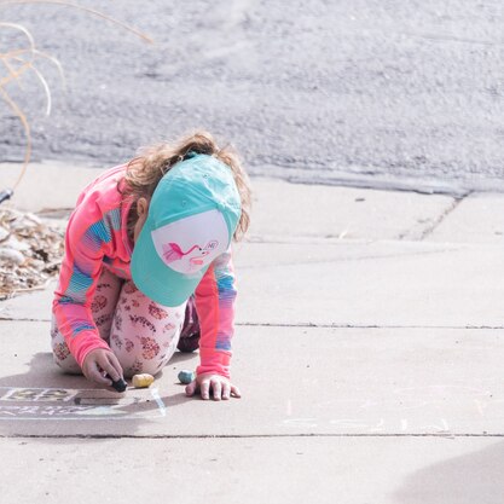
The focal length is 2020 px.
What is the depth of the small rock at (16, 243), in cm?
928.6
